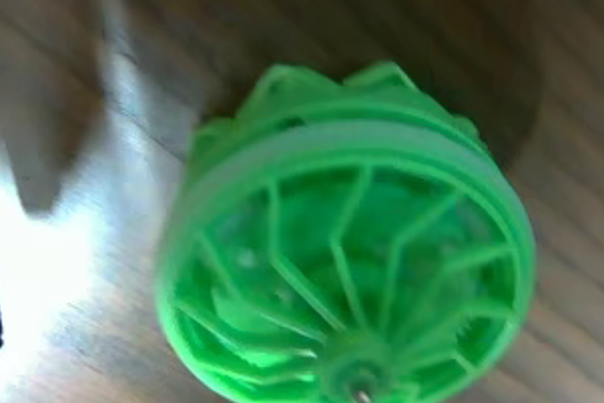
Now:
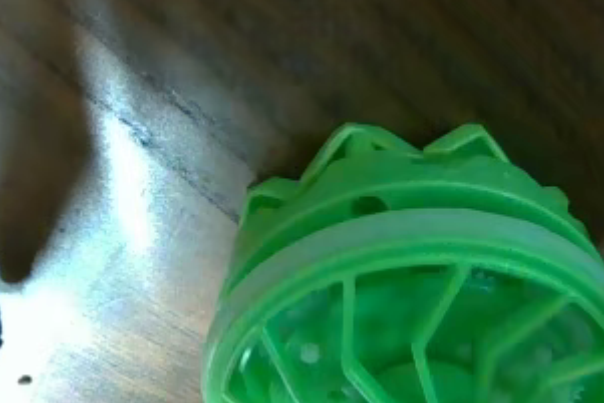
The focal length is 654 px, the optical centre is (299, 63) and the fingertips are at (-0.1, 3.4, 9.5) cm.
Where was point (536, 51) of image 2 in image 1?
out of view
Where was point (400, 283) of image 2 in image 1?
[320, 190]
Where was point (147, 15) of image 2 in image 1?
out of view
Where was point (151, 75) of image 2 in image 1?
[103, 27]
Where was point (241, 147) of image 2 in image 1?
[184, 92]
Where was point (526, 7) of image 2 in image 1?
out of view
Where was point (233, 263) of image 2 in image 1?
[179, 194]
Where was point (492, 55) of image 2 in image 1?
out of view
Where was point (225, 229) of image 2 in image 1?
[174, 170]
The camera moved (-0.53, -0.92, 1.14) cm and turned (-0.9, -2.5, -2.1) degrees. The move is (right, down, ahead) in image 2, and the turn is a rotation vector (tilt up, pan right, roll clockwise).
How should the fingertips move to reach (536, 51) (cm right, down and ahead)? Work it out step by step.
Same point in image 1: out of view, so can't triangulate
Estimated depth ≈ 8.2 cm
Right of the camera = (x - centre x) * depth / focal length = (536 - 299) * 8.2 / 654 = 3.0 cm
Down from the camera = (y - centre y) * depth / focal length = (51 - 63) * 8.2 / 654 = -0.2 cm
Offset = (right, down, depth) - fingertips = (3.0, -0.2, 8.2) - (-0.1, 3.4, 9.5) = (3.1, -3.6, -1.3) cm
Would closing now pinch that exact spot? no
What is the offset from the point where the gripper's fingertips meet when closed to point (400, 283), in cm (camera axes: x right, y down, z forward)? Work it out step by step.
Same point in image 1: (320, 190)
Lens distortion: small
With the camera's turn undone = (320, 190) rotated by (0.9, 2.5, 2.1) degrees = (344, 181)
Parallax in y = 181 - 283 = -102 px
Pixels from centre = 181 - 63 = 118 px
Depth = (focal length * move down - pixels from centre * move ahead) / parallax = (654 * (-0.92) - 118 * 1.14) / (-102) = (-601.68 - 134.52) / (-102) = -736.2 / (-102) = 7.2 cm
Right of the camera = (x - centre x) * depth / focal length = (400 - 299) * 7.2 / 654 = 1.1 cm
Down from the camera = (y - centre y) * depth / focal length = (283 - 63) * 7.2 / 654 = 2.4 cm
Offset = (right, down, depth) - fingertips = (1.1, 2.4, 7.2) - (-0.1, 3.4, 9.5) = (1.2, -1.0, -2.3) cm
Would closing now pinch that exact spot? no
